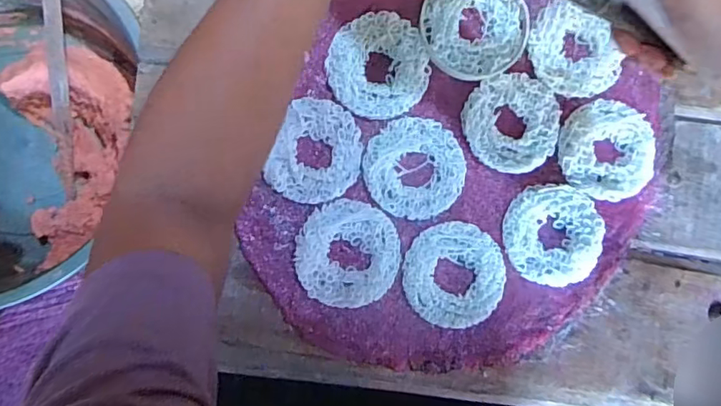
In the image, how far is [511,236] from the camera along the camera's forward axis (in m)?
0.43

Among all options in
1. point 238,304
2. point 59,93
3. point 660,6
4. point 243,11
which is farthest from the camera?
point 59,93

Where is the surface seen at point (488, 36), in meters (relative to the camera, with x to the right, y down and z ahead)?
(0.104, -0.134, 0.434)

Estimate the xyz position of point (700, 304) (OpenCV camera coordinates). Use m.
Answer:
(0.283, 0.084, 0.447)

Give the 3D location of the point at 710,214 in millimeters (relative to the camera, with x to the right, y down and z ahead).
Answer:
(298, 10, 457)

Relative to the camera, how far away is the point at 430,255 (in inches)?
16.46

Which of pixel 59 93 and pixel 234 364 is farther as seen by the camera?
pixel 59 93

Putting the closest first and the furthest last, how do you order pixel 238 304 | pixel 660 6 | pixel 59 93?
pixel 660 6 → pixel 238 304 → pixel 59 93

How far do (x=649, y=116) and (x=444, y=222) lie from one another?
0.656 feet

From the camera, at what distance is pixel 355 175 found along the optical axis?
16.59 inches

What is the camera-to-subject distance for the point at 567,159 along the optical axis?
435 millimetres

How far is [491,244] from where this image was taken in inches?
16.77

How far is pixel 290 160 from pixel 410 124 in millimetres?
100

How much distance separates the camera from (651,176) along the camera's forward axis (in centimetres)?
44.2

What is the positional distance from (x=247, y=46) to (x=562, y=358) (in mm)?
335

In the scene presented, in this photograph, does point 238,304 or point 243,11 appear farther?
point 238,304

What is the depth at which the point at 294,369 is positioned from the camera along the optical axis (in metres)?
0.42

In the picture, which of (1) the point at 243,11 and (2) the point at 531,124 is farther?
(2) the point at 531,124

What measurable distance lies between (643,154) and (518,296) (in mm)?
158

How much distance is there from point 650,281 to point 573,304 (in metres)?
0.07

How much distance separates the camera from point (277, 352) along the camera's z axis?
0.42 metres

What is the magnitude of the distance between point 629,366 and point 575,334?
0.176 feet

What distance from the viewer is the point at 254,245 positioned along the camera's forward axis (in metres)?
0.41
